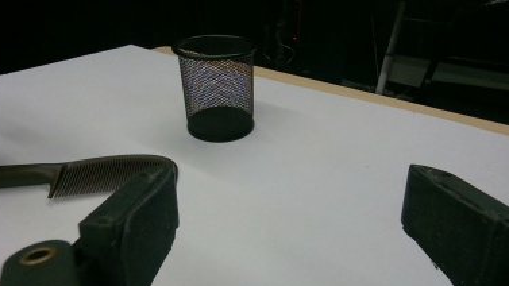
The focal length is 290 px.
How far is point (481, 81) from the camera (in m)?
1.340
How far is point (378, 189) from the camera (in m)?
0.276
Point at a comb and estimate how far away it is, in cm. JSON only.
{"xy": [92, 176], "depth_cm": 27.1}
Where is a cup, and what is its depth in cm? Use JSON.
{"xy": [215, 55], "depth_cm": 27.4}
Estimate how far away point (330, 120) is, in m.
0.385
